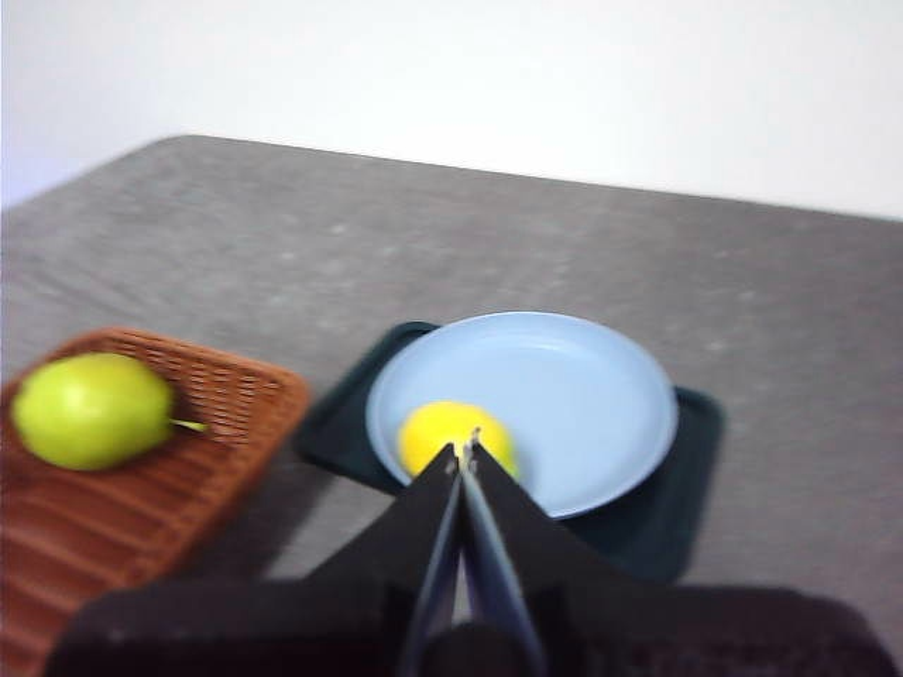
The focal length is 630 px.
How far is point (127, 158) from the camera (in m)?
0.931
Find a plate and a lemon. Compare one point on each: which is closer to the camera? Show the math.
Plate: at (584, 402), depth ≈ 44.8 cm
Lemon: at (438, 423), depth ≈ 37.9 cm
Comparison: 37.9 < 44.8
Closer to the camera: lemon
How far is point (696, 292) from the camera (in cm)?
57.3
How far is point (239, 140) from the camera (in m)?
0.966
